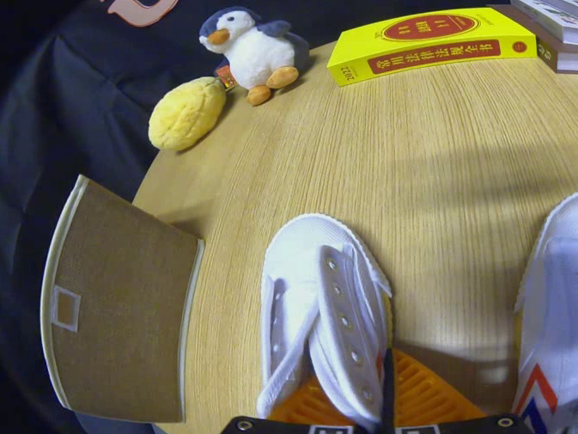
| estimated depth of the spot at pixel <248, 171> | 34 centimetres |
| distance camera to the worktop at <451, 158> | 19 centimetres |
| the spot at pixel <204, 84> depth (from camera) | 47 centimetres |
